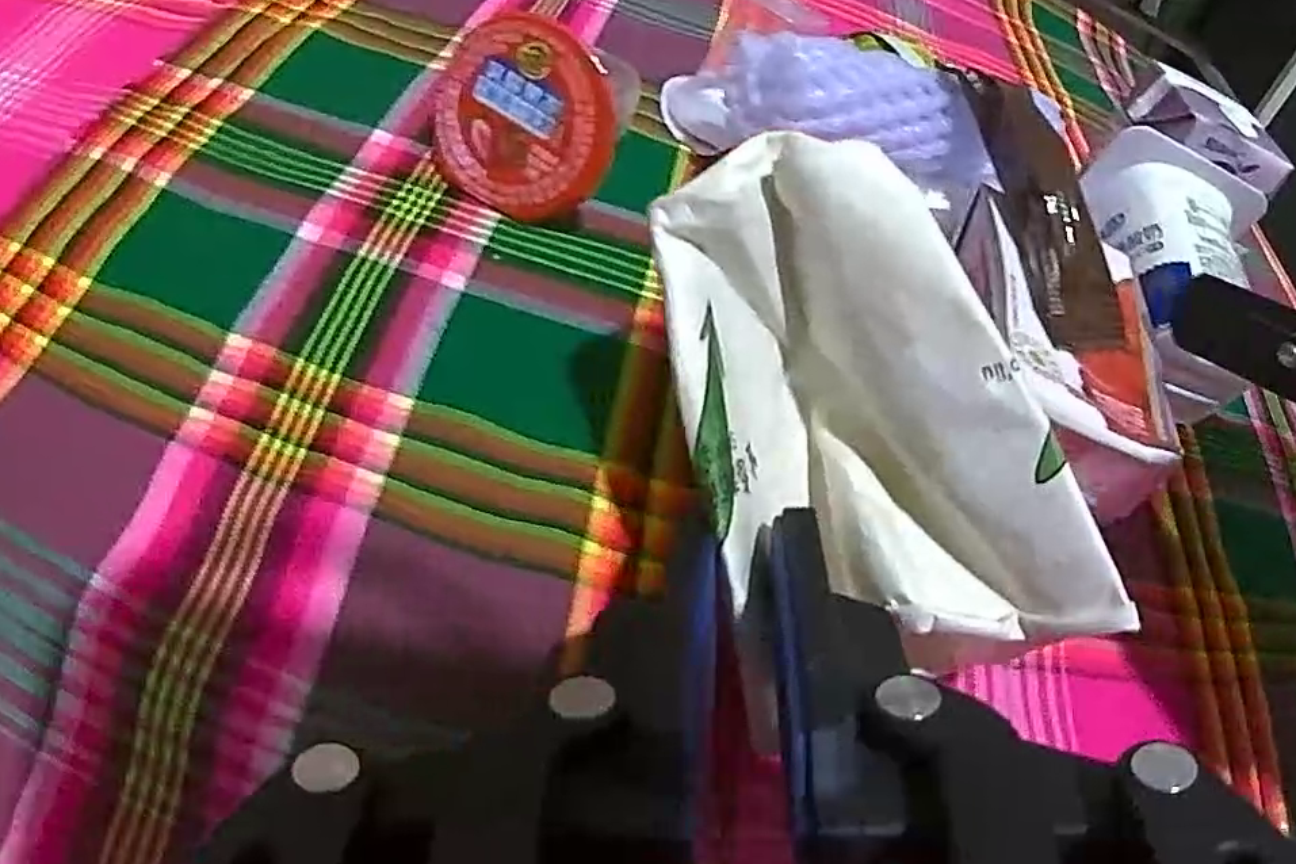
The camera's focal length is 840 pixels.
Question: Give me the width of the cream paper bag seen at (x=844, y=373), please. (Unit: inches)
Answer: 2

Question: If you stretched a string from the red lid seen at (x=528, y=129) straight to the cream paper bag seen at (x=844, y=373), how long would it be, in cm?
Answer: 10

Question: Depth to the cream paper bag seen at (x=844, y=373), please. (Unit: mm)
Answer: 123

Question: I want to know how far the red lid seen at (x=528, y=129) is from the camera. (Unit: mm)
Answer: 176

